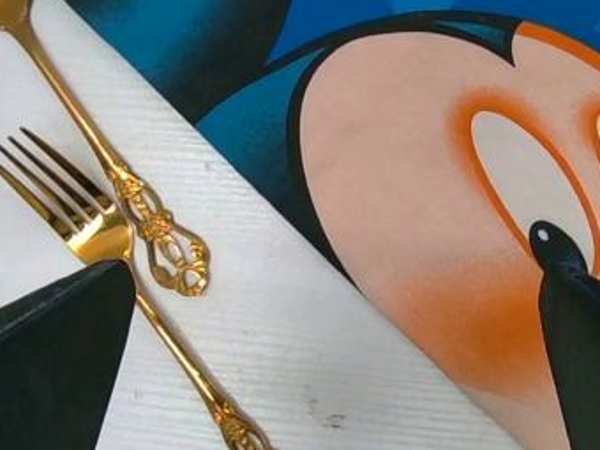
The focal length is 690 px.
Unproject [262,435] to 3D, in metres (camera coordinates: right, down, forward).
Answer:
(-0.015, 0.088, 0.294)

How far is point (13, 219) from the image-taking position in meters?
0.303

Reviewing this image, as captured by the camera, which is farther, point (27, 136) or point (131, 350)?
point (131, 350)

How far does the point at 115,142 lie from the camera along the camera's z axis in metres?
0.297

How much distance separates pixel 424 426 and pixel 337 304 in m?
0.062

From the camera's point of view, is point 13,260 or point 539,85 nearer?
point 539,85

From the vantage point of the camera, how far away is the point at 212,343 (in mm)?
296

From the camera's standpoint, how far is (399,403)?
11.34 inches

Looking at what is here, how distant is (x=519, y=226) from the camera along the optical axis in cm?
27.8

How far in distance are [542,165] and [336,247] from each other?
9.2 centimetres

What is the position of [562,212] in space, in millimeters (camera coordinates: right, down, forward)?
(108, -5, 276)

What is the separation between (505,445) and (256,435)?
10.4 cm

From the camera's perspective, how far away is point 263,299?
0.293 metres

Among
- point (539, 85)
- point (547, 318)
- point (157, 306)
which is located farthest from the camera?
point (157, 306)

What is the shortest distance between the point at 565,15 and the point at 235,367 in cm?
20.1

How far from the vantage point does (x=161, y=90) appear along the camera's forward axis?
0.961 feet

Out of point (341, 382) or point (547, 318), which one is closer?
point (547, 318)

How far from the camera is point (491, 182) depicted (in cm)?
27.9

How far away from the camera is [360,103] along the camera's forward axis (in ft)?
0.932

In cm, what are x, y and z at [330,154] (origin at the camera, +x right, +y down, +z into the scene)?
(1.3, -2.9, 28.6)

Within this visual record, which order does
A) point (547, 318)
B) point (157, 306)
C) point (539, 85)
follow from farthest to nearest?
point (157, 306)
point (539, 85)
point (547, 318)

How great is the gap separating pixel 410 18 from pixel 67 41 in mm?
145

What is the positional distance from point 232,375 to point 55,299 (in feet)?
0.595
